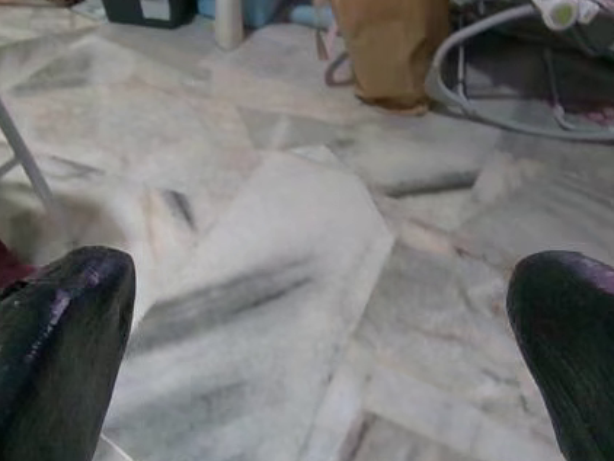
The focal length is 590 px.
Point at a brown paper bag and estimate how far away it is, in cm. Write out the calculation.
Pixel: (393, 23)
Opposite edges: (342, 35), (449, 0)
Size in pixels = √((449 − 342)² + (35 − 0)²) = 113 px
Real size ≈ 21.9 cm
Depth = focal length × real size / size in pixels = 590 × 21.9 / 113 = 114.3 cm
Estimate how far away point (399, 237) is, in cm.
105.7
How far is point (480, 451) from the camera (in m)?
0.809
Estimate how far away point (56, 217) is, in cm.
98.3
